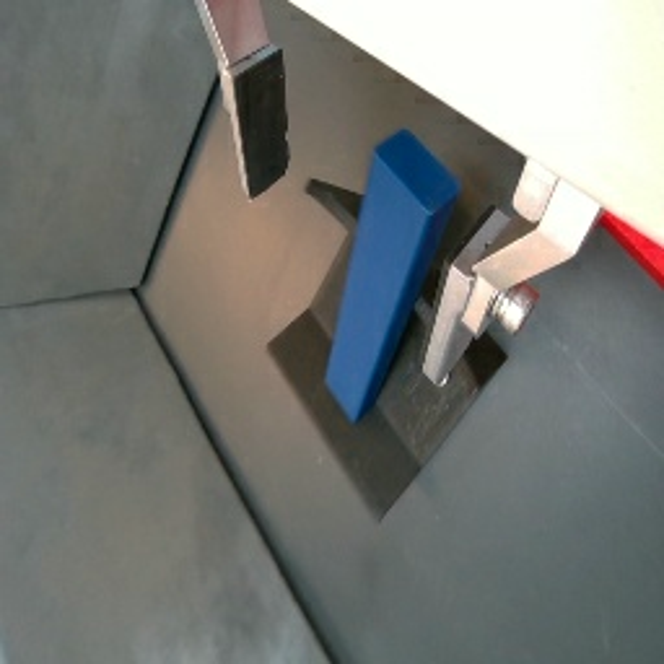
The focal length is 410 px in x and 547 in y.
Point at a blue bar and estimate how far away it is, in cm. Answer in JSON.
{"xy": [408, 198], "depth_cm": 15.5}
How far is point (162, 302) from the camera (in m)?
0.417
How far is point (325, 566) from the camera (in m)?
0.327
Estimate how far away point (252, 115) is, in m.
0.139
